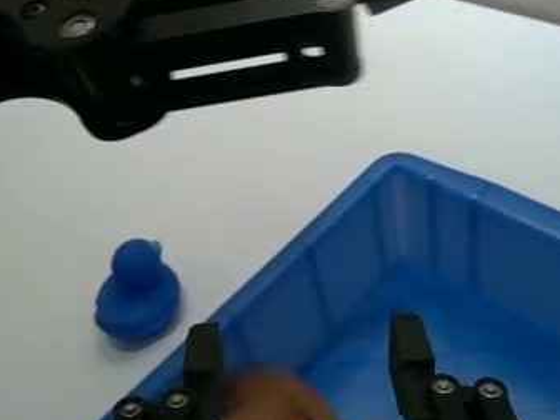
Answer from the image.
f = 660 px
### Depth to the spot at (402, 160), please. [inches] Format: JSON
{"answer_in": 12.3}

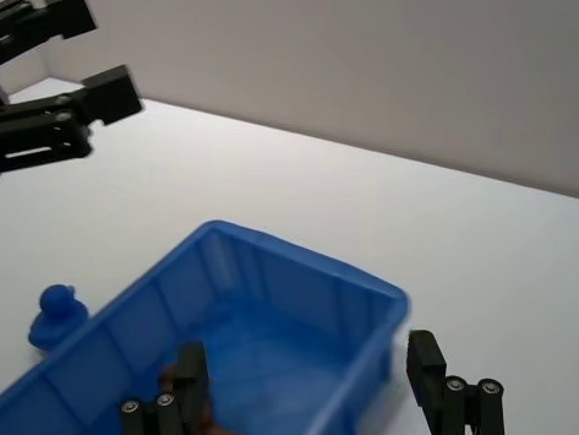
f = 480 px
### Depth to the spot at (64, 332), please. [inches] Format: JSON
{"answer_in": 15.2}

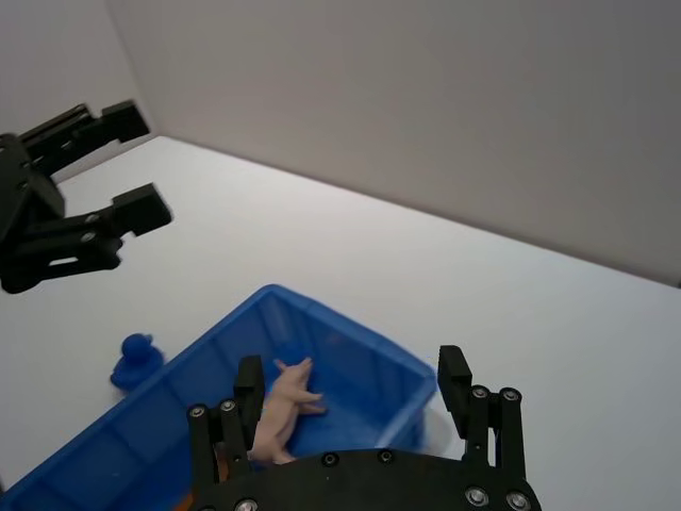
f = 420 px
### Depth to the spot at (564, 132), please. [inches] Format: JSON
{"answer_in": 15.1}

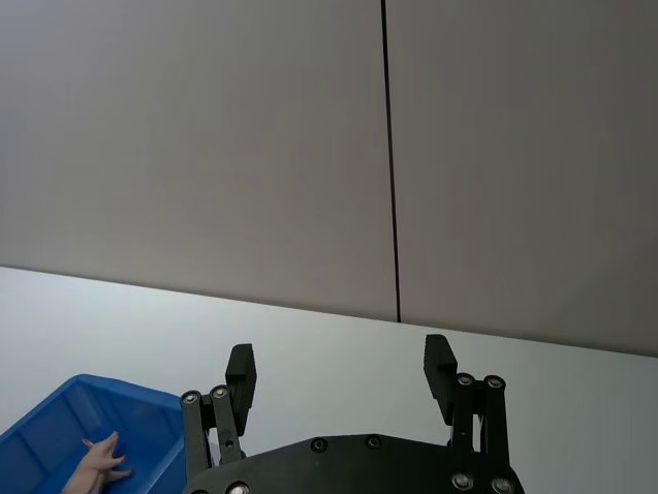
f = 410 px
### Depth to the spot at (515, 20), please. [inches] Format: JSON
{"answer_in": 13.8}

